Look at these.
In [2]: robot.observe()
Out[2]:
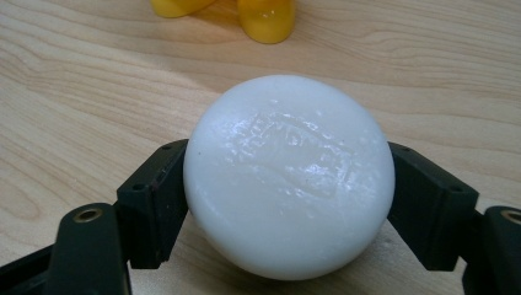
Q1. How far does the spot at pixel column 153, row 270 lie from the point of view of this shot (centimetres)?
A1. Approximately 10.0 cm.

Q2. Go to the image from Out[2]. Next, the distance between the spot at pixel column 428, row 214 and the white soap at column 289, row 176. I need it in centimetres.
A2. ~3.8 cm

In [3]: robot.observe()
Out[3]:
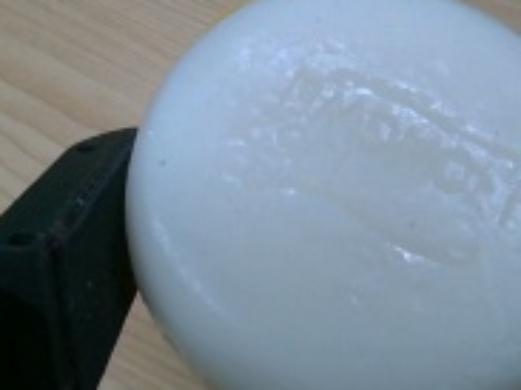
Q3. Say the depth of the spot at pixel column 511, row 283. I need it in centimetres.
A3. It's about 7.2 cm away.

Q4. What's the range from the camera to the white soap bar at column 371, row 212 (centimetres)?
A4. It's about 7.4 cm away.

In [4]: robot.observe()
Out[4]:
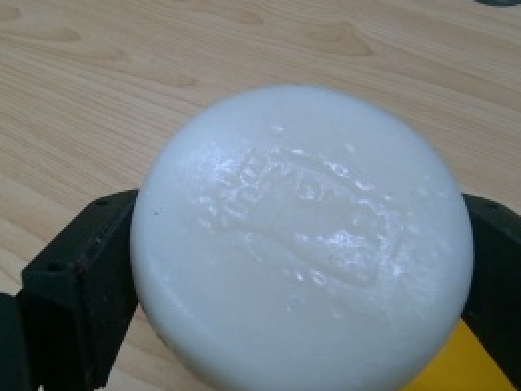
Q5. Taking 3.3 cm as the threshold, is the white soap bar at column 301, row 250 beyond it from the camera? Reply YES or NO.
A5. YES

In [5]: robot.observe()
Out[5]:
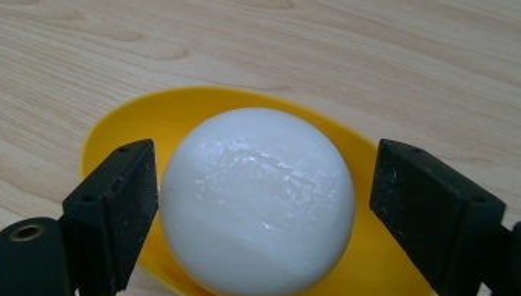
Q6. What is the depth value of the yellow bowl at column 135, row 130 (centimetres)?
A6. Around 12.9 cm.

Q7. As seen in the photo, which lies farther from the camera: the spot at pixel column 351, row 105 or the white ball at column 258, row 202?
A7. I think the spot at pixel column 351, row 105.

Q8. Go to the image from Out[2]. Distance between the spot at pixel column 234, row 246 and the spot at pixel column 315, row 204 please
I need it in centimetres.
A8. Around 2.4 cm, point to point.

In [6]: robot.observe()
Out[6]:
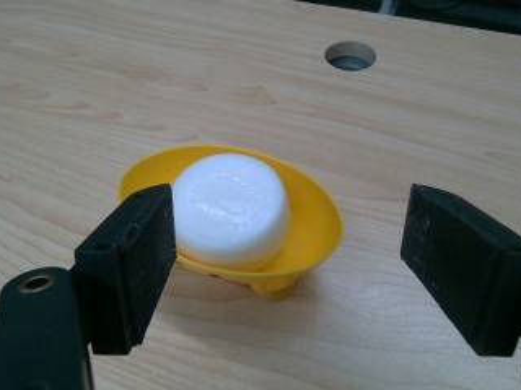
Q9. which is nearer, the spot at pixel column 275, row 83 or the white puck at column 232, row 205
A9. Pretty sure it's the white puck at column 232, row 205.

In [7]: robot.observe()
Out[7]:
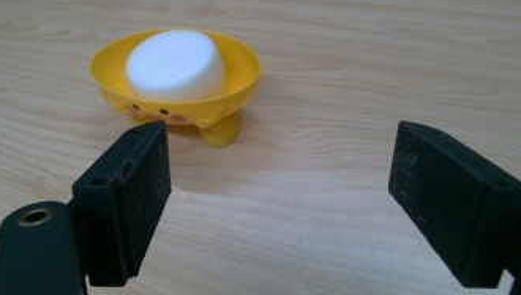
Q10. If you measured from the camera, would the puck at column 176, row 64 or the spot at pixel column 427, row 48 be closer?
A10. The puck at column 176, row 64 is closer to the camera.

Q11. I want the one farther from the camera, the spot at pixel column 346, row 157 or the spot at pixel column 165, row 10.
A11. The spot at pixel column 165, row 10, by depth.

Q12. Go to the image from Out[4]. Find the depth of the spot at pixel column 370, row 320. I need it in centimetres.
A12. Looks like 7.1 cm.

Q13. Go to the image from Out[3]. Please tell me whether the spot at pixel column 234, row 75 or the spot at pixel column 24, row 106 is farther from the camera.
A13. Farther: the spot at pixel column 24, row 106

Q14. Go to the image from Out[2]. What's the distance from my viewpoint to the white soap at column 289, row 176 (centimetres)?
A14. I'd estimate 7.2 cm.

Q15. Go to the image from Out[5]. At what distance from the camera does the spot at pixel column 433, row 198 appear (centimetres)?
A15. 7.8 cm.

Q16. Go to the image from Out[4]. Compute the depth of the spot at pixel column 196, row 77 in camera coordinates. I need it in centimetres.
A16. Maybe 24.4 cm.

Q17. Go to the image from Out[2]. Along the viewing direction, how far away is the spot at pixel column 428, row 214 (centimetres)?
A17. Depth: 7.0 cm.

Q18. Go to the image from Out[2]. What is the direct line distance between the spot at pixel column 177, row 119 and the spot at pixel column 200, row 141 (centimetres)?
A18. 5.5 cm or so.

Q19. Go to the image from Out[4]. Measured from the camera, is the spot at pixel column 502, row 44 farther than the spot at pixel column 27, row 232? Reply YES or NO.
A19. YES

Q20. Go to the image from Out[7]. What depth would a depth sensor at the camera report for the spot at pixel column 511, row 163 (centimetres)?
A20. The spot at pixel column 511, row 163 sits about 22.6 cm away.

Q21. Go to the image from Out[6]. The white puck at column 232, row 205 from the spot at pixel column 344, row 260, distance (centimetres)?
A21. Roughly 9.0 cm in a straight line.

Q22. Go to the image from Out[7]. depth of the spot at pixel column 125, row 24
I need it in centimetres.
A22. 36.7 cm from the camera.

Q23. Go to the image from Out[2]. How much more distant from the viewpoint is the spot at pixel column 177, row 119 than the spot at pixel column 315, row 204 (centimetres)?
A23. Just about 5.8 cm.

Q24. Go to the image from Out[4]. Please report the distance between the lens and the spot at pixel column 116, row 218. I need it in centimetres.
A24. Roughly 8.4 cm from the viewpoint.

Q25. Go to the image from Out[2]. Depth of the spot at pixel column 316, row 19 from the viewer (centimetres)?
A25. I'd estimate 15.6 cm.

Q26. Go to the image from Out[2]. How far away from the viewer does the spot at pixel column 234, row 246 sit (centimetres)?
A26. I'd estimate 6.9 cm.

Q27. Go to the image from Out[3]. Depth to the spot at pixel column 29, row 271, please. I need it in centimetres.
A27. The camera is 6.9 cm from the spot at pixel column 29, row 271.

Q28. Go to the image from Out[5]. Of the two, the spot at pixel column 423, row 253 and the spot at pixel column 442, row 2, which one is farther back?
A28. Farther: the spot at pixel column 442, row 2

